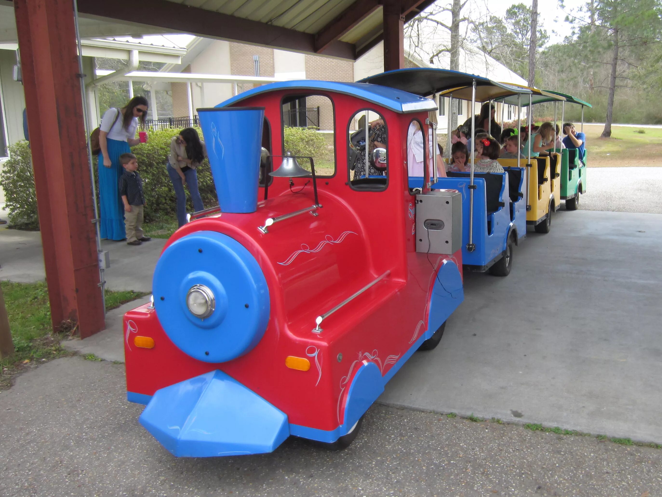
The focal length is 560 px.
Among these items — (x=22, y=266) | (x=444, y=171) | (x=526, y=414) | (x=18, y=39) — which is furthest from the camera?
(x=22, y=266)

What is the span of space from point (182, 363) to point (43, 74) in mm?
2689

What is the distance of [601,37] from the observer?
1570 inches

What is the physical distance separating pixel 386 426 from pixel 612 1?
1745 inches

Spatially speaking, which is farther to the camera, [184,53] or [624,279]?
[184,53]

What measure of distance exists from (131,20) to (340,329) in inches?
179

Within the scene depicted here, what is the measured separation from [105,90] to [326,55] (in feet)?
135

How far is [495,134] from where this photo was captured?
30.0 ft

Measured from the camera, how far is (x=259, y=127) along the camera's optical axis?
291 centimetres

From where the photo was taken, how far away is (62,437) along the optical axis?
3350mm

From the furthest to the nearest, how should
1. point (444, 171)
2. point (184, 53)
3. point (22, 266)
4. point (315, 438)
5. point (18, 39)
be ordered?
point (184, 53) > point (22, 266) > point (444, 171) > point (18, 39) > point (315, 438)

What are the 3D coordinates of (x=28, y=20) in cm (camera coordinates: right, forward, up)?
(-233, 436, 176)

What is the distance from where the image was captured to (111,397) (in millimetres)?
3817

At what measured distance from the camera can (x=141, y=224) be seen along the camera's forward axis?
8.34 m

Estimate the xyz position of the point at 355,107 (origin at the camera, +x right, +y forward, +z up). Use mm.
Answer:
(161, 3656, 921)

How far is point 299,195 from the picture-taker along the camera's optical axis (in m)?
3.70

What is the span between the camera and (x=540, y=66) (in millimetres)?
38591

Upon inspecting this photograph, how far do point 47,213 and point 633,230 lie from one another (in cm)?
816

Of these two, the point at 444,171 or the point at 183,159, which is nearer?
the point at 444,171

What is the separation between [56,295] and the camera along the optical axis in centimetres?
474

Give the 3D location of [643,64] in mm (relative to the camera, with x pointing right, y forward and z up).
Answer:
(18544, 32975, 10919)

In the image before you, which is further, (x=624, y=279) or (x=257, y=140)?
(x=624, y=279)

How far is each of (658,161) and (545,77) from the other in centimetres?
1979
